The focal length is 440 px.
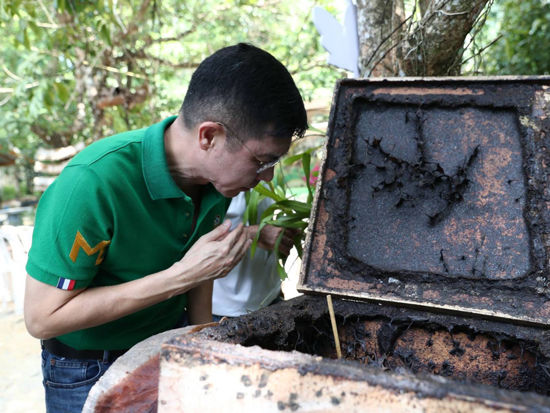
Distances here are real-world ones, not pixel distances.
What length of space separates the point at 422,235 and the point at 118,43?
4.63 metres

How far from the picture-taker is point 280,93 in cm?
137

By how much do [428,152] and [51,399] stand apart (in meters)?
1.68

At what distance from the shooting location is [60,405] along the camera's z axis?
1524mm

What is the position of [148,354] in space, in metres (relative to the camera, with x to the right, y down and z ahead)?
(-0.34, 0.39, 1.18)

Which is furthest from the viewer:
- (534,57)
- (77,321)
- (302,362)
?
(534,57)

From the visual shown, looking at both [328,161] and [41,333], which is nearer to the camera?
[41,333]

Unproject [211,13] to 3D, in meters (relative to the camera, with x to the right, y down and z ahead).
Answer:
(-1.02, -3.13, 7.19)

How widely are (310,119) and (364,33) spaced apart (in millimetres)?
5043

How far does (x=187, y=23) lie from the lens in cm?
805

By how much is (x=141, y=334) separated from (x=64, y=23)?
4260 mm

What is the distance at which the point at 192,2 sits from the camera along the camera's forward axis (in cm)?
800

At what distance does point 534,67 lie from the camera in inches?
255

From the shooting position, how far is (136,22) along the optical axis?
199 inches

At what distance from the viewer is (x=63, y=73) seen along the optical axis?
5.31 meters

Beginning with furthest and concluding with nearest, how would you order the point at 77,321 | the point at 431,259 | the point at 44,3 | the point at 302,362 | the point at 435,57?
the point at 44,3 → the point at 435,57 → the point at 431,259 → the point at 77,321 → the point at 302,362

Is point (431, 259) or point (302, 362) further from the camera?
point (431, 259)

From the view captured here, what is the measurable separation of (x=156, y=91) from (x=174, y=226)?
563cm

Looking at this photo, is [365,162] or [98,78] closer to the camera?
[365,162]

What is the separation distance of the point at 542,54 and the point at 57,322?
716 cm

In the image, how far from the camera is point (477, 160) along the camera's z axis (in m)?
1.72

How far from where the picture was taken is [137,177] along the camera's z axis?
1.44m

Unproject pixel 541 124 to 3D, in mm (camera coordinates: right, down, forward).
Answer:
(986, -303, 1630)
